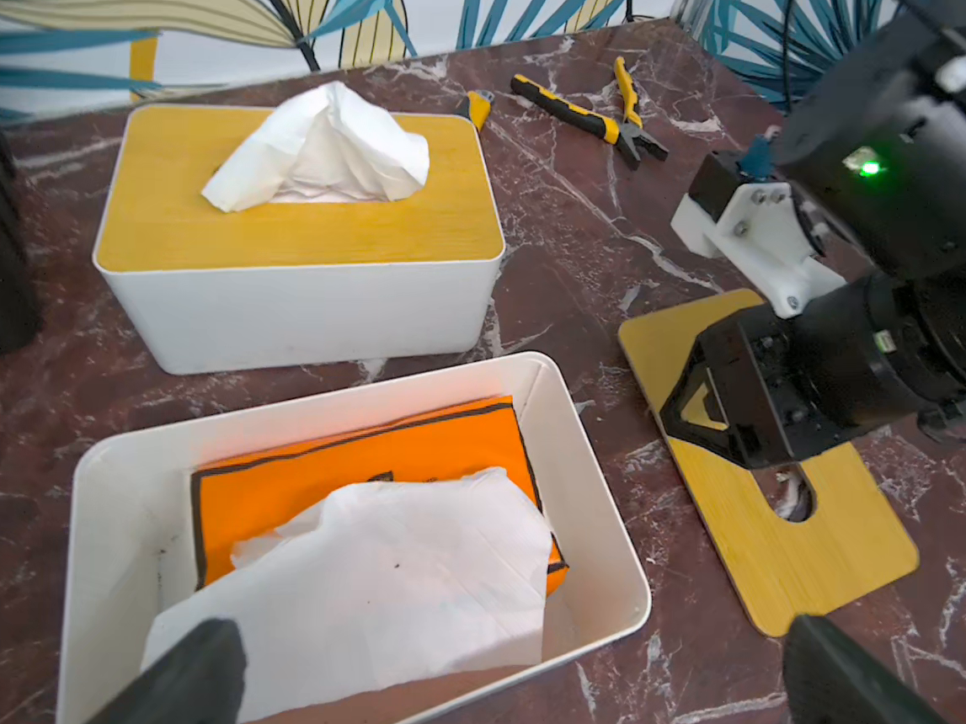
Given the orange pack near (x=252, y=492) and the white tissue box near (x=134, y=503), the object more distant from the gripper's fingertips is the white tissue box.
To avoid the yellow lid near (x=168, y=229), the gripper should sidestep right.
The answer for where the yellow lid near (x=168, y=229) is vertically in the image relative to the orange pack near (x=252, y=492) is up.
